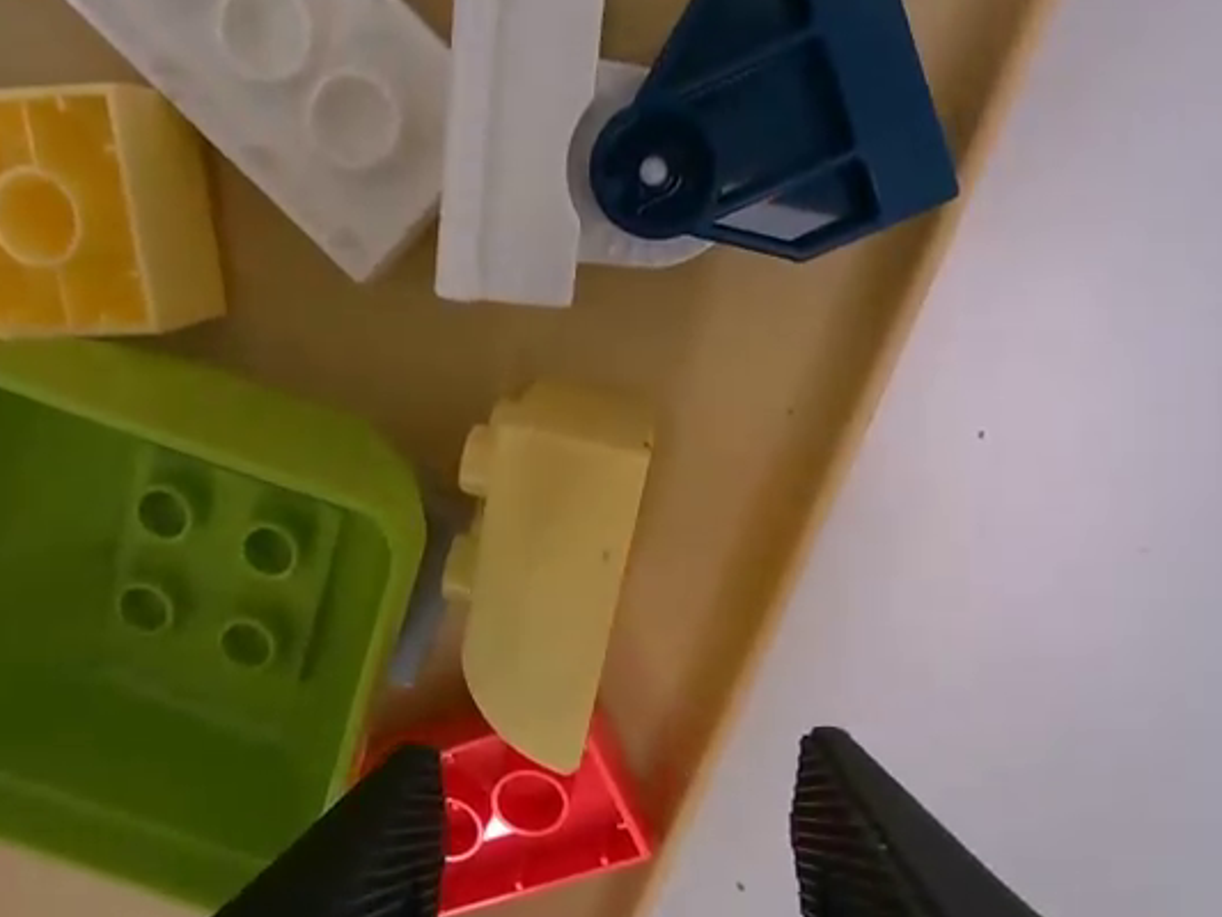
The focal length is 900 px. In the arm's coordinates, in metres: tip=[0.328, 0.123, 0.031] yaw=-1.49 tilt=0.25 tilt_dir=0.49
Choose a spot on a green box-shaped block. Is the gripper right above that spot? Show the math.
Green box-shaped block: pixel (127, 592)
Where the gripper would land: (656, 588)
Gap right in the image: about -0.079 m
Gap up in the image: about 0.005 m
Image right, in the arm's axes = (cos(yaw), sin(yaw)) = (cos(-1.49), sin(-1.49)) = (0.081, -0.997)
Image up, in the arm's axes = (-sin(yaw), cos(yaw)) = (0.997, 0.081)
Move = gap right * image right + gap up * image up = -0.079 * (0.081, -0.997) + 0.005 * (0.997, 0.081) = (-0.001, 0.079) m
Goal = tip + move = (0.328, 0.123) + (-0.001, 0.079) = (0.327, 0.202) m
Length of the move = sqrt((-0.001)^2 + 0.079^2) = 0.079 m
Lined up (within 0.02 m)? 0.079 >= 0.02, so no
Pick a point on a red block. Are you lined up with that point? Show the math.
Red block: pixel (533, 810)
Where the gripper would land: (656, 588)
Gap right in the image: about -0.021 m
Gap up in the image: about -0.037 m
Image right, in the arm's axes = (cos(yaw), sin(yaw)) = (cos(-1.49), sin(-1.49)) = (0.081, -0.997)
Image up, in the arm's axes = (-sin(yaw), cos(yaw)) = (0.997, 0.081)
Move = gap right * image right + gap up * image up = -0.021 * (0.081, -0.997) + (-0.037) * (0.997, 0.081) = (-0.039, 0.018) m
Goal = tip + move = (0.328, 0.123) + (-0.039, 0.018) = (0.289, 0.141) m
Length of the move = sqrt((-0.039)^2 + 0.018^2) = 0.043 m
Lined up (within 0.02 m)? 0.043 >= 0.02, so no
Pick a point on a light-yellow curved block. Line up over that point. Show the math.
Light-yellow curved block: pixel (555, 553)
Where the gripper would land: (656, 588)
Gap right in the image: about -0.012 m
Gap up in the image: about 0.017 m
Image right, in the arm's axes = (cos(yaw), sin(yaw)) = (cos(-1.49), sin(-1.49)) = (0.081, -0.997)
Image up, in the arm's axes = (-sin(yaw), cos(yaw)) = (0.997, 0.081)
Move = gap right * image right + gap up * image up = -0.012 * (0.081, -0.997) + 0.017 * (0.997, 0.081) = (0.016, 0.013) m
Goal = tip + move = (0.328, 0.123) + (0.016, 0.013) = (0.344, 0.136) m
Length of the move = sqrt(0.016^2 + 0.013^2) = 0.021 m
Lined up already (within 0.02 m)? 0.021 >= 0.02, so no
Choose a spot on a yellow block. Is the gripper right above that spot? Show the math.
Yellow block: pixel (37, 212)
Where the gripper would land: (656, 588)
Gap right in the image: about -0.082 m
Gap up in the image: about 0.061 m
Image right, in the arm's axes = (cos(yaw), sin(yaw)) = (cos(-1.49), sin(-1.49)) = (0.081, -0.997)
Image up, in the arm's axes = (-sin(yaw), cos(yaw)) = (0.997, 0.081)
Move = gap right * image right + gap up * image up = -0.082 * (0.081, -0.997) + 0.061 * (0.997, 0.081) = (0.054, 0.087) m
Goal = tip + move = (0.328, 0.123) + (0.054, 0.087) = (0.382, 0.210) m
Length of the move = sqrt(0.054^2 + 0.087^2) = 0.102 m
Lined up (within 0.02 m)? 0.102 >= 0.02, so no
